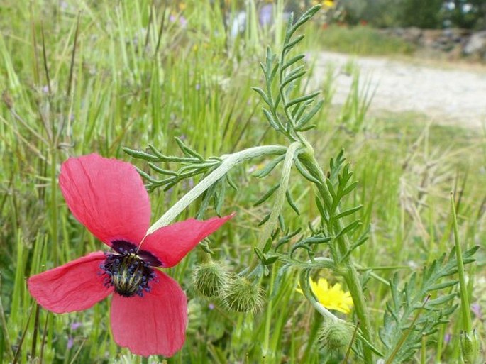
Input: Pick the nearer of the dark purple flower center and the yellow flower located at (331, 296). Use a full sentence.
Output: Of the dark purple flower center and the yellow flower located at (331, 296), the shallower in depth is the dark purple flower center.
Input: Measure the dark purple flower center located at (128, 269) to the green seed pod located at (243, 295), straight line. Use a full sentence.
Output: The green seed pod located at (243, 295) lies at a distance from the dark purple flower center located at (128, 269) of about 29 mm.
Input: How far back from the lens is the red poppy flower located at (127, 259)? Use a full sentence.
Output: The range from the camera to the red poppy flower located at (127, 259) is 263 mm.
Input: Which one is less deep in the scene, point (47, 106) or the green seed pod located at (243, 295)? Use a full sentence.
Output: For point (47, 106) versus the green seed pod located at (243, 295), closer to the camera is the green seed pod located at (243, 295).
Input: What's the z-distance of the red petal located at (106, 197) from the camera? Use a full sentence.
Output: The red petal located at (106, 197) is at a depth of 245 mm.
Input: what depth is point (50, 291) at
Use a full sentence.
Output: Point (50, 291) is at a depth of 261 mm.
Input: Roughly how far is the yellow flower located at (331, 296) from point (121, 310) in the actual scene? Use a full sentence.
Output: Measured point to point, the yellow flower located at (331, 296) and point (121, 310) are 160 mm apart.
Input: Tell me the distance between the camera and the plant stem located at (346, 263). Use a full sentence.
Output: The z-distance from the camera to the plant stem located at (346, 263) is 298 mm.
